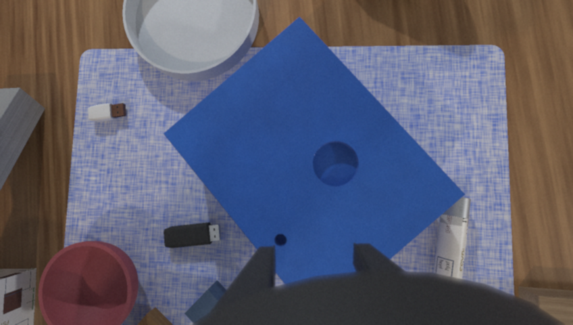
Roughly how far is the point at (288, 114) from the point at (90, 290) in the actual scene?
24.4 centimetres.

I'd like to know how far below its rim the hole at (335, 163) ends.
0.7 centimetres.

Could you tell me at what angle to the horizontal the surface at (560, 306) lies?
0 deg.

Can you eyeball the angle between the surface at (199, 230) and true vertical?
89 deg.

